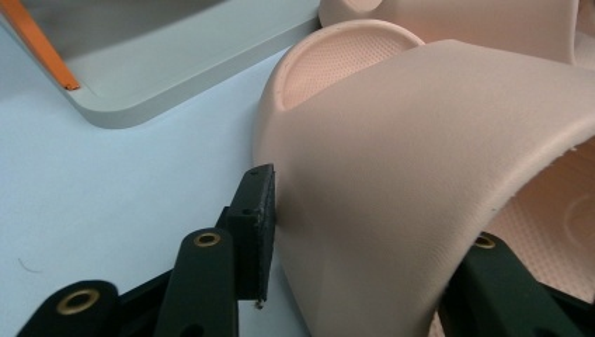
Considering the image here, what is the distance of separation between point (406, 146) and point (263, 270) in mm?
41

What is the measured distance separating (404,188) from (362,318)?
0.032m

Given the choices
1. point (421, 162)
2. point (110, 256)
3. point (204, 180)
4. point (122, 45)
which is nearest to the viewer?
point (421, 162)

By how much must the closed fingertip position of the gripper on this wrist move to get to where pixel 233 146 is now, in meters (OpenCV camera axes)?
(-0.042, -0.019, 0.041)

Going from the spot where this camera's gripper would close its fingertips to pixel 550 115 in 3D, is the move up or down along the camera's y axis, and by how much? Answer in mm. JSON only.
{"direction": "up", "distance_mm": 17}

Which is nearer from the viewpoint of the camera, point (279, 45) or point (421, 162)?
point (421, 162)

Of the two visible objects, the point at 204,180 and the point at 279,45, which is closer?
the point at 204,180

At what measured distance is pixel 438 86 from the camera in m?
0.071

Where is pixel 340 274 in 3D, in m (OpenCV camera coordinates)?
(0.010, 0.025, 0.073)

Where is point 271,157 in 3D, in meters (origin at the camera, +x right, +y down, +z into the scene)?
(-0.009, -0.004, 0.104)

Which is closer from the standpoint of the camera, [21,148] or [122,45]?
[21,148]

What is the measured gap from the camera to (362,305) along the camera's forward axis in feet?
0.226

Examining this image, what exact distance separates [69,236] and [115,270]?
0.026m

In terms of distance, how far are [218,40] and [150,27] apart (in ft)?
0.152

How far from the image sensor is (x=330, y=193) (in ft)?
0.251

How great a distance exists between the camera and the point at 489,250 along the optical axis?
63 millimetres

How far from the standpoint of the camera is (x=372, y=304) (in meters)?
0.067

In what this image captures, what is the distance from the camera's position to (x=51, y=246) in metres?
0.118

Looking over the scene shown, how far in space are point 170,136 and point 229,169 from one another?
37 mm

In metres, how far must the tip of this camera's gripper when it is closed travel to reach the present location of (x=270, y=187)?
0.033

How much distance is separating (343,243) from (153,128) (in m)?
0.127

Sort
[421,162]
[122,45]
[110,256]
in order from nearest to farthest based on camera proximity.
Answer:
1. [421,162]
2. [110,256]
3. [122,45]

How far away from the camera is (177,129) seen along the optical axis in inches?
6.24

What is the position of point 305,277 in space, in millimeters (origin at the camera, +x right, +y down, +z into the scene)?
(2, 31, 87)

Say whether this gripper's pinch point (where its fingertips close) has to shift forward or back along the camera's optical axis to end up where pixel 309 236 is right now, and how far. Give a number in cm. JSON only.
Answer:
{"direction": "back", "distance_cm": 3.0}

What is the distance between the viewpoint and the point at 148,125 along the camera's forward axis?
159 mm

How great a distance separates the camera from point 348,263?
71 mm
